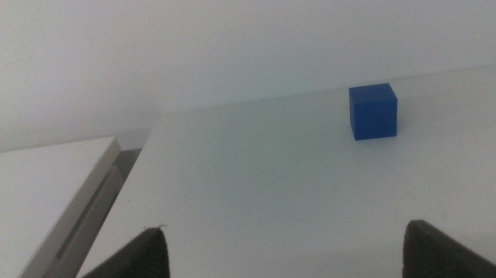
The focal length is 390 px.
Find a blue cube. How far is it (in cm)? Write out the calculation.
Position in the image: (372, 98)
Opposite edges: (370, 86), (376, 137)
Size in the image = √((376 - 370)² + (137 - 86)²) = 51 px
Physical size ≈ 6.3 cm
Depth = focal length × physical size / size in the image = 390 × 6.3 / 51 = 48.2 cm
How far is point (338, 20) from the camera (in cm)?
56.4
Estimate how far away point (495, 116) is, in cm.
47.6
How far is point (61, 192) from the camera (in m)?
0.480
